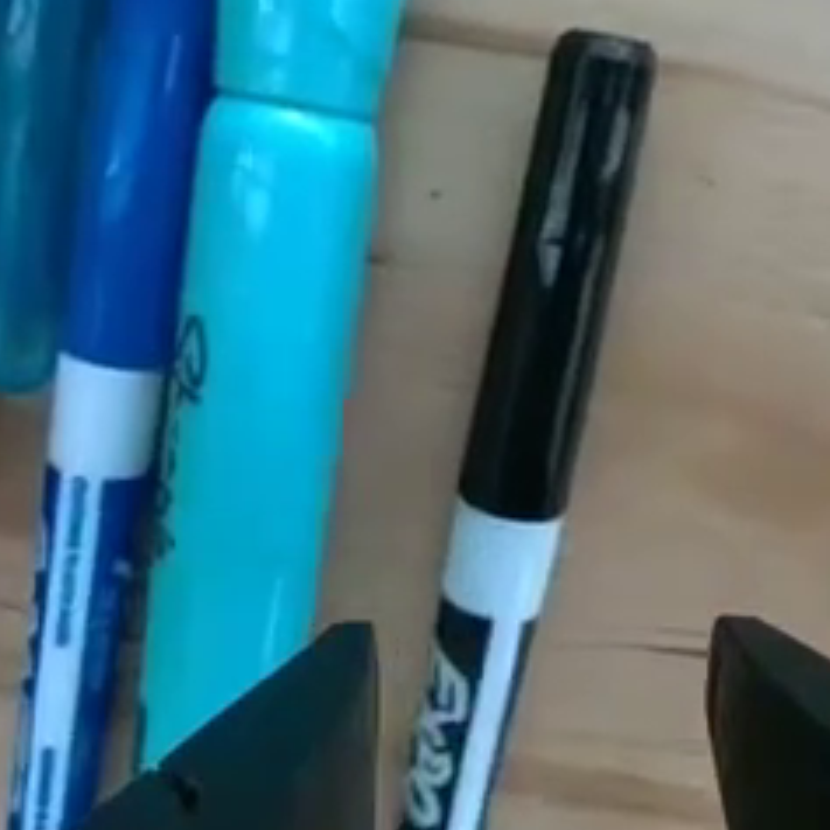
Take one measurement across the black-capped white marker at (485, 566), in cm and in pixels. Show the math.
True span ≈ 1.2 cm
Endpoints: (444, 558), (551, 580)
Span in pixels = √((551 − 444)² + (580 − 558)²) = 109 px
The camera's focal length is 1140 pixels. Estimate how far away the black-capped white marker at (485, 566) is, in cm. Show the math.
Depth = focal length × true span / span in pixels = 1140 × 1.2 / 109 = 12.6 cm
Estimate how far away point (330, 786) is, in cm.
8.1
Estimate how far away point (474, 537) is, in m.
0.119
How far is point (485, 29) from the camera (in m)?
0.112
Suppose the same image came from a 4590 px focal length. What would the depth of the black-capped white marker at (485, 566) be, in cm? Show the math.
Depth = focal length × true span / span in pixels = 4590 × 1.2 / 109 = 50.5 cm
